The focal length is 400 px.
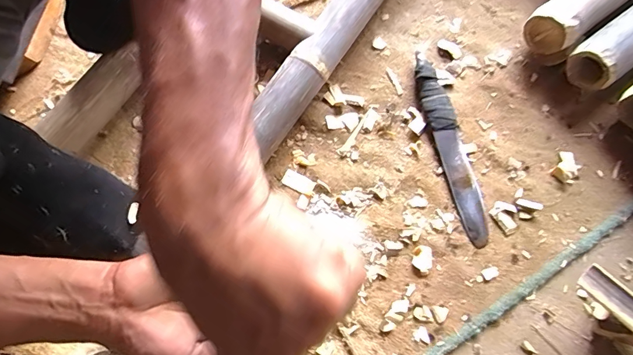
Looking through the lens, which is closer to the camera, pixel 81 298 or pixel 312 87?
pixel 81 298

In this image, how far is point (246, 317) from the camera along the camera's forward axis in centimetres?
18.8

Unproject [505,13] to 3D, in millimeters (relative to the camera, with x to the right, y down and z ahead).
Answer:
(281, -244, 601)

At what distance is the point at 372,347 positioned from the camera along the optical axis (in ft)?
1.492

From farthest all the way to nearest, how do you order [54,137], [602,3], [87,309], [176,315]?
[602,3], [54,137], [176,315], [87,309]

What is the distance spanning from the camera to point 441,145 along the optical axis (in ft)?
1.734

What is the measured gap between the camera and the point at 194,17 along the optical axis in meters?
0.182

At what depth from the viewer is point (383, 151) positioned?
53.6 cm

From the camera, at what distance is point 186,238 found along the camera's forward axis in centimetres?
17.8

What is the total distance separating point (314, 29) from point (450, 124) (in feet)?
0.714

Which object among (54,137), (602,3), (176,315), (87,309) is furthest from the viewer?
(602,3)

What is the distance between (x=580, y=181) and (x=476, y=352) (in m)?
0.256

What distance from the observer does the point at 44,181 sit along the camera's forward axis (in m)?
0.406

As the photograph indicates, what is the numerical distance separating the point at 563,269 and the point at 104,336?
19.22 inches

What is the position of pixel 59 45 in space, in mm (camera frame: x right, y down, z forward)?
(-381, -195, 599)

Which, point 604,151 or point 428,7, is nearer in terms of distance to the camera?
point 604,151

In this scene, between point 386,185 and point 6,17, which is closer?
point 6,17

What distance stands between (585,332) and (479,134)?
0.863 feet

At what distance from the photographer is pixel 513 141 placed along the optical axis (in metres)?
0.535

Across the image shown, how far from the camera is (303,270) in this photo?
0.189 m

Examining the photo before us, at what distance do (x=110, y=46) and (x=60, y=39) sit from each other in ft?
0.474

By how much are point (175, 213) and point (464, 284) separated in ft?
1.298

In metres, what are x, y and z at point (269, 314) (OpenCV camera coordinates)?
(-0.021, 0.063, 0.185)
